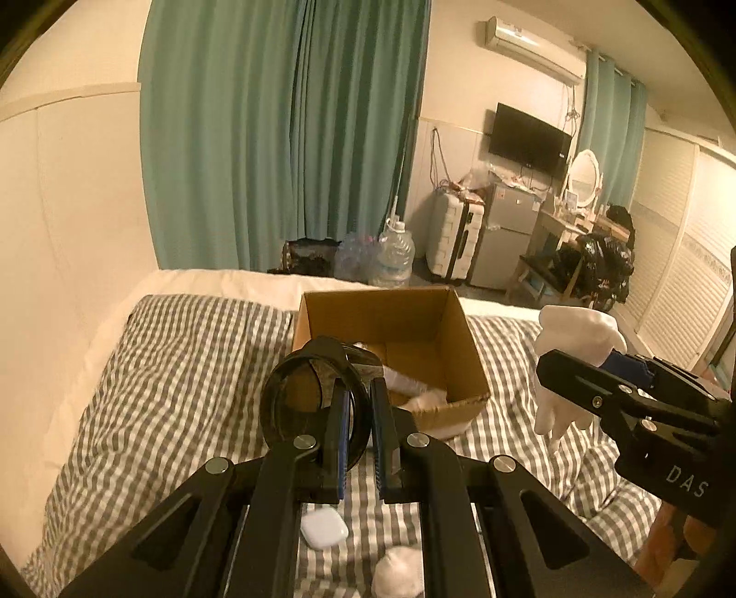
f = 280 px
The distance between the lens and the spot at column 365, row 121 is 4.7 feet.
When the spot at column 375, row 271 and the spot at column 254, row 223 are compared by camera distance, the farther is the spot at column 375, row 271.
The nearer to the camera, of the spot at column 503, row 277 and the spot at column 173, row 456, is the spot at column 173, row 456.
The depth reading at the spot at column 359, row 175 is 5.7 feet.
